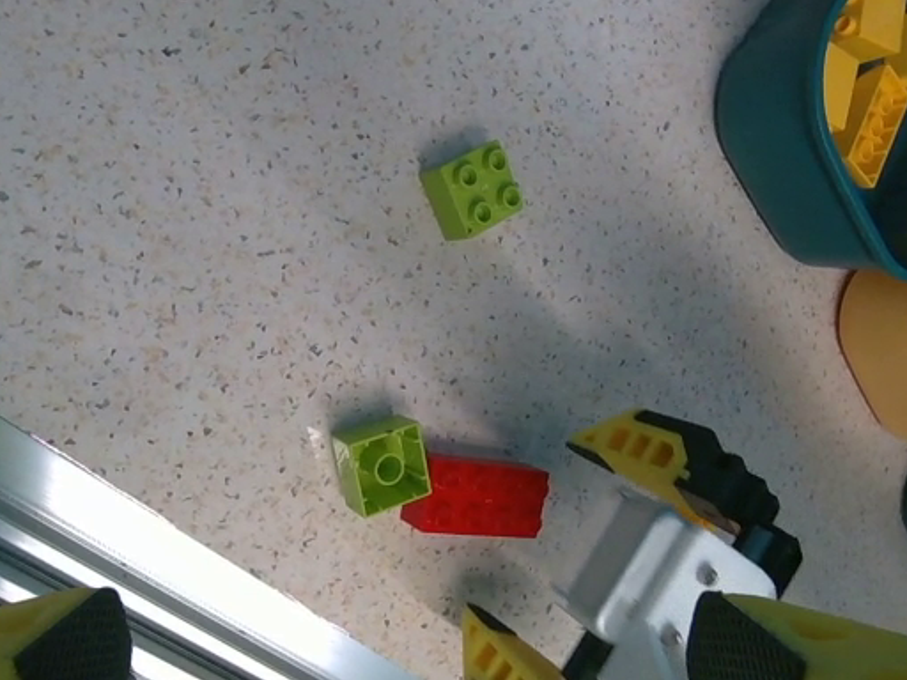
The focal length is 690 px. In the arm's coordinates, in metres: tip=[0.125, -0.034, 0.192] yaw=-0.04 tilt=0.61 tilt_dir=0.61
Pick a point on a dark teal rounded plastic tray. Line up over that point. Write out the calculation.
Dark teal rounded plastic tray: at (904, 225)
Going straight down, the gripper lands at: (167, 415)
Error right in the image: about 0.410 m
Error up in the image: about 0.086 m
Image right, in the arm's axes = (cos(yaw), sin(yaw)) = (cos(-0.04), sin(-0.04)) = (0.999, -0.040)
Image up, in the arm's axes = (-sin(yaw), cos(yaw)) = (0.040, 0.999)
Move = error right * image right + error up * image up = 0.410 * (0.999, -0.040) + 0.086 * (0.040, 0.999) = (0.413, 0.070) m
New position = tip + move = (0.125, -0.034) + (0.413, 0.070) = (0.538, 0.036) m
Length of the move = sqrt(0.413^2 + 0.070^2) = 0.419 m
Lined up already (within 0.02 m)? 0.419 >= 0.02, so no
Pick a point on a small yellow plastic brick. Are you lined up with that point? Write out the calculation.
Small yellow plastic brick: at (868, 25)
Going straight down, the gripper lands at: (167, 415)
Error right in the image: about 0.362 m
Error up in the image: about 0.190 m
Image right, in the arm's axes = (cos(yaw), sin(yaw)) = (cos(-0.04), sin(-0.04)) = (0.999, -0.040)
Image up, in the arm's axes = (-sin(yaw), cos(yaw)) = (0.040, 0.999)
Move = error right * image right + error up * image up = 0.362 * (0.999, -0.040) + 0.190 * (0.040, 0.999) = (0.369, 0.175) m
New position = tip + move = (0.125, -0.034) + (0.369, 0.175) = (0.494, 0.141) m
Length of the move = sqrt(0.369^2 + 0.175^2) = 0.408 m
Lined up (within 0.02 m)? 0.408 >= 0.02, so no
